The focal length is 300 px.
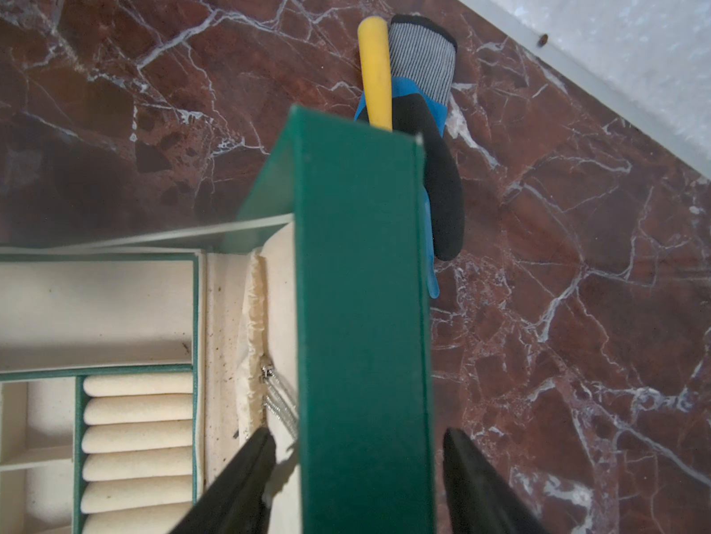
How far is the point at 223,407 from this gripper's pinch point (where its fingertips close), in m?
0.134

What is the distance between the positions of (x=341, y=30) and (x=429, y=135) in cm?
12.3

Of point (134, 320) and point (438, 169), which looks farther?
point (438, 169)

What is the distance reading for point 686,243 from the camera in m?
0.302

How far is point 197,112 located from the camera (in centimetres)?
25.2

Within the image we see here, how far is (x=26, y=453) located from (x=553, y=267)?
424 millimetres

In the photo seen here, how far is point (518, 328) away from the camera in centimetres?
27.6

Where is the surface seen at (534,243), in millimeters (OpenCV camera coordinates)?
(170, -20, 282)

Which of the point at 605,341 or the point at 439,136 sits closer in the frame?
the point at 439,136

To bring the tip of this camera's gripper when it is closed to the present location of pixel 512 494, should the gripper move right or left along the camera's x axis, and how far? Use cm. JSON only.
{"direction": "right", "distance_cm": 3.4}

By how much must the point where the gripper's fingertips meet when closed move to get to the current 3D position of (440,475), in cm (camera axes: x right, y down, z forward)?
(6.9, 11.0, 15.2)

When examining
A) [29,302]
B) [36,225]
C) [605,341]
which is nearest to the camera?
[29,302]

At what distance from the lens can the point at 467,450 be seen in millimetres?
80

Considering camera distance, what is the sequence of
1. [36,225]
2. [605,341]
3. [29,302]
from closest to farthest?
[29,302] → [36,225] → [605,341]

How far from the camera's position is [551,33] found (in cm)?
30.9

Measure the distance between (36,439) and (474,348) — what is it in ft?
1.078

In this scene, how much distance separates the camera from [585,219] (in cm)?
29.0

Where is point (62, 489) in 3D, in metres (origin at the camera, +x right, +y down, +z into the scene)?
(-0.196, 0.139, 0.201)

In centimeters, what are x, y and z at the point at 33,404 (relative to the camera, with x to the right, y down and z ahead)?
(-21.3, 8.5, 19.9)

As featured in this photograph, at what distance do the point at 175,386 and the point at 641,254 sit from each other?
42.0 centimetres

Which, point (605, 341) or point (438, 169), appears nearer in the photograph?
point (438, 169)

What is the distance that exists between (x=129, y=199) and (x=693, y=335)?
1.765 ft

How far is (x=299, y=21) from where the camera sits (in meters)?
0.266

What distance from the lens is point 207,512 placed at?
0.062 meters

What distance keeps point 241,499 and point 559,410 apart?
31.0cm

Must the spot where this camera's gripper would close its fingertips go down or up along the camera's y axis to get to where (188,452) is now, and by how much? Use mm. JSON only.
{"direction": "down", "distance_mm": 59}

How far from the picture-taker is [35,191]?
0.770 feet
